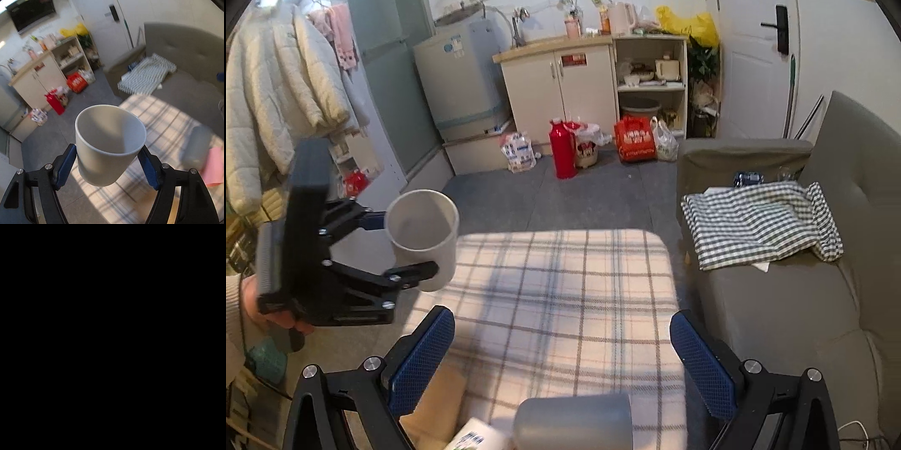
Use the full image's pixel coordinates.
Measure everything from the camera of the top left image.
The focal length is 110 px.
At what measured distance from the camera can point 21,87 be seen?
103.4 cm

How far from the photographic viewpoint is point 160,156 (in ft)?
0.818

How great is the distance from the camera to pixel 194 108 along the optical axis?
1.703 ft

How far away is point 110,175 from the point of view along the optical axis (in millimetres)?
96

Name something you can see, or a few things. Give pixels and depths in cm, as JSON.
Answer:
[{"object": "white cup", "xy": [109, 144], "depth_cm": 13.9}]

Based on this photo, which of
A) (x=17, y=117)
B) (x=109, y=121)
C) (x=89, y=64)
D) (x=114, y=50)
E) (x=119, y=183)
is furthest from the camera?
(x=89, y=64)

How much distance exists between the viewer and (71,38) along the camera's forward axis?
4.187 feet

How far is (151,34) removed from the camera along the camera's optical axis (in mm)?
756

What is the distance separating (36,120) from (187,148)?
1655 millimetres

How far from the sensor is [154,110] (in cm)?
35.1

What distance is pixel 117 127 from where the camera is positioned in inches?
5.26

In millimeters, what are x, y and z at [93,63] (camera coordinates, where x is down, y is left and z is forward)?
(-928, 355, 1875)

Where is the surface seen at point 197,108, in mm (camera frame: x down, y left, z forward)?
(-31, -539, 512)

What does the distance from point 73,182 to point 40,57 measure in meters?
1.542

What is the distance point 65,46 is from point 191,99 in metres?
1.855

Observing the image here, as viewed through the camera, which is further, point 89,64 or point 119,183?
point 89,64

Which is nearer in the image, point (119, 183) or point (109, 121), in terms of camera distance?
point (109, 121)

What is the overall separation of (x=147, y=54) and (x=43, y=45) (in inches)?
60.12
